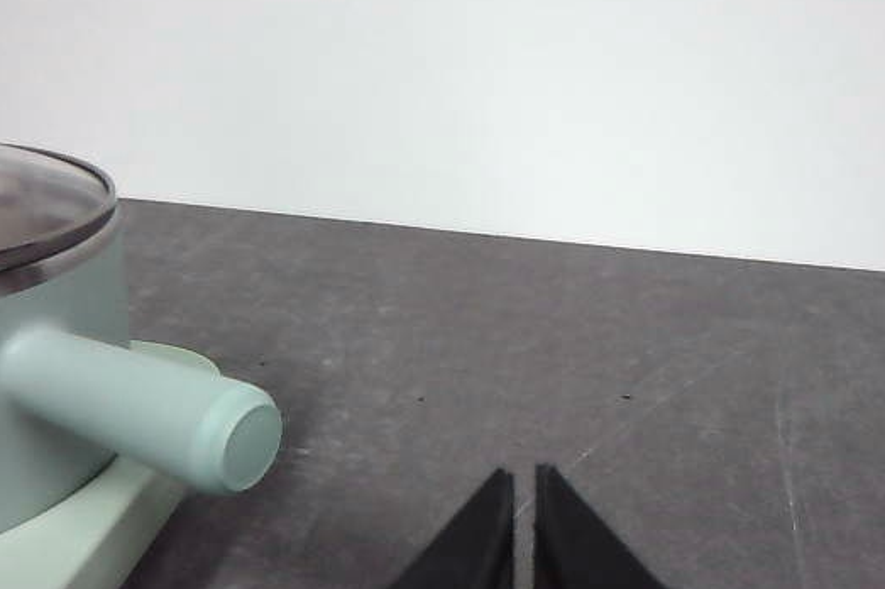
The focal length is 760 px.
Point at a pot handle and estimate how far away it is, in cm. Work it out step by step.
Position in the image: (137, 405)
Edges: (11, 337), (274, 457)
Span in the image = √((274 - 11)² + (457 - 337)²) = 289 px
True span ≈ 8.7 cm
Depth = focal length × true span / span in the image = 760 × 8.7 / 289 = 22.9 cm
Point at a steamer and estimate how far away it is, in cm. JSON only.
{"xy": [26, 364], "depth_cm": 22.4}
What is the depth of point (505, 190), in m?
0.72
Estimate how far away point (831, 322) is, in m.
0.61
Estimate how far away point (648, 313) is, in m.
0.59
